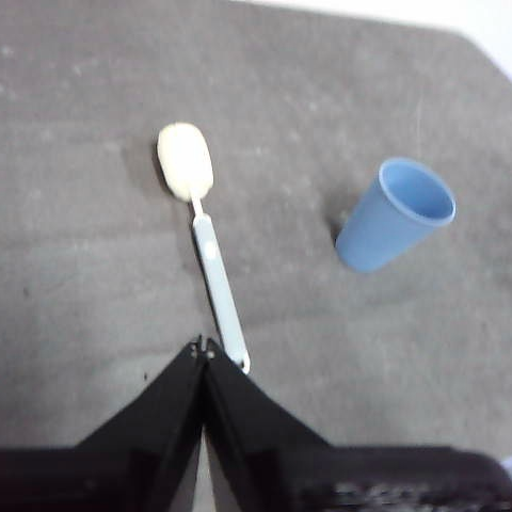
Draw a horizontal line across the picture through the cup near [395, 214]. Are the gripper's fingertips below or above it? Below.
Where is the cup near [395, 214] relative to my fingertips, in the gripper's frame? 18.1 cm right / 5.1 cm down / 32.6 cm forward.
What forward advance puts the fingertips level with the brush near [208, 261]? Approximately 32.6 cm.
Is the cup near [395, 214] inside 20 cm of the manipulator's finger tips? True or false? False.
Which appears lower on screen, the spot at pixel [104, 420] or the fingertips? The spot at pixel [104, 420].
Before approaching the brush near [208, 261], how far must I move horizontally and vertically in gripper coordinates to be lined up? 0.6 cm right / 9.8 cm down.
